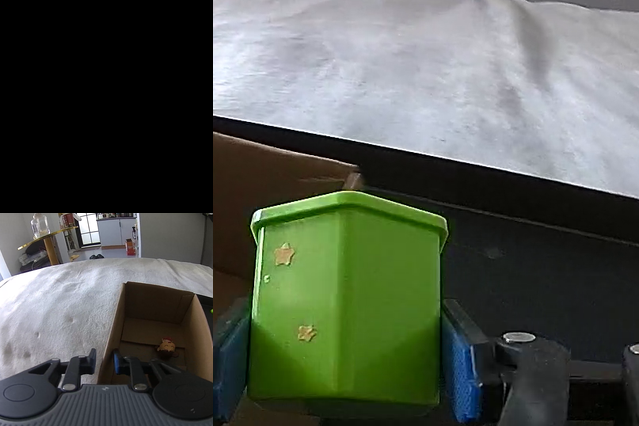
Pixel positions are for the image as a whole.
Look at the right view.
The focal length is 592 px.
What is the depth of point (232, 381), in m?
0.10
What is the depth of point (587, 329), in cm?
28.3
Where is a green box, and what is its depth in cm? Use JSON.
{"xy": [347, 309], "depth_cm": 11.2}
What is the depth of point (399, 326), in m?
0.12
